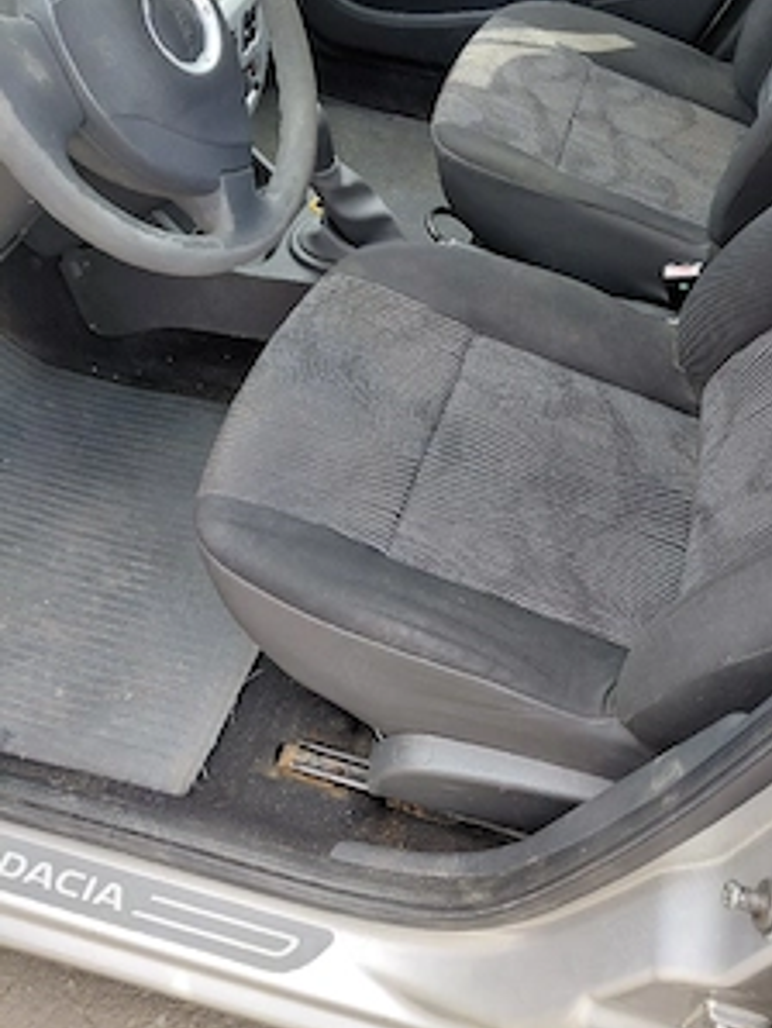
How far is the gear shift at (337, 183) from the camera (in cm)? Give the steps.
Opposite edges: (318, 112), (402, 238)
Actual span: about 18.7 cm
Apparent span = sqrt((402 - 318)^2 + (238 - 112)^2) = 151 px
Focal length: about 1000 px
Distance = focal length * actual span / apparent span = 1000 * 18.7 / 151 = 123.8 cm
